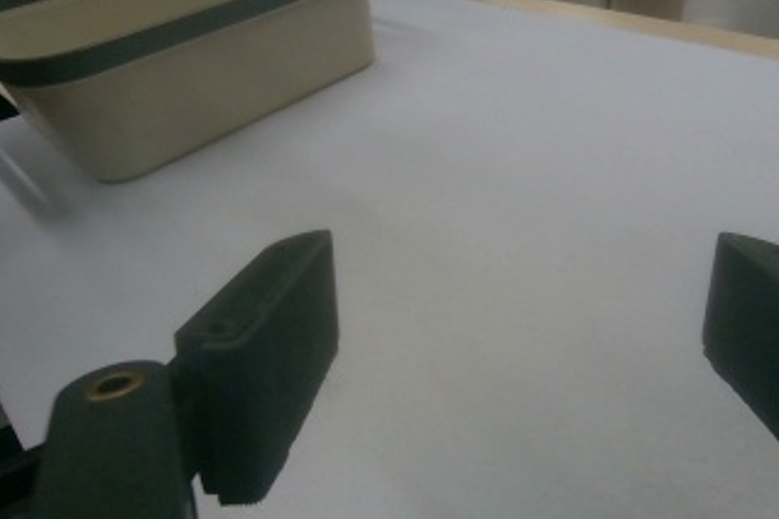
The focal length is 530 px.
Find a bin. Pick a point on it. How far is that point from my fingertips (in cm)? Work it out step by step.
Where the fingertips would meet: at (514, 255), depth ≈ 11.2 cm
Bin: at (184, 52), depth ≈ 34.5 cm
Ahead = object depth - fingertip depth = 34.5 - 11.2 = 23.3 cm
Right of the fingertips ≈ -19.6 cm
Down from the fingertips ≈ -11.9 cm
Total distance = √(ahead² + right² + down²) = √(23.3² + (-19.6)² + (-11.9)²) = 32.7 cm
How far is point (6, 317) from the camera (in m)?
0.273
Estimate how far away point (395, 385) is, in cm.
22.2
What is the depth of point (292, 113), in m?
0.416
